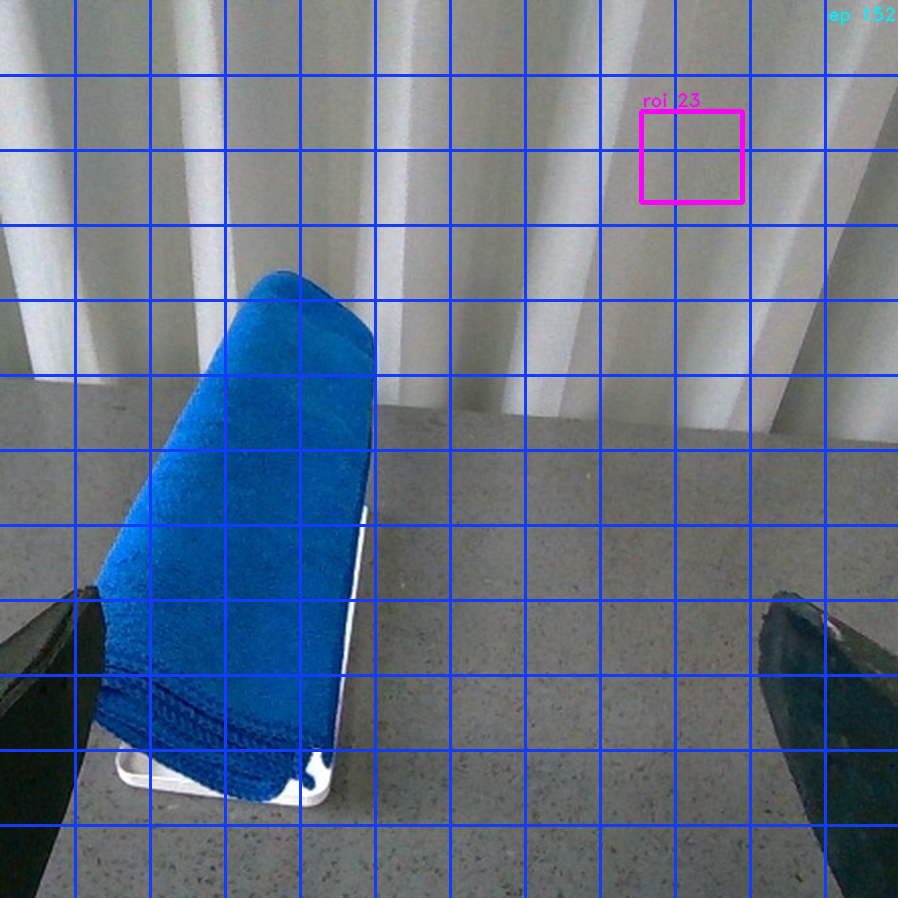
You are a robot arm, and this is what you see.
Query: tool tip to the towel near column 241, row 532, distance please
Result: about 23.5 centimetres
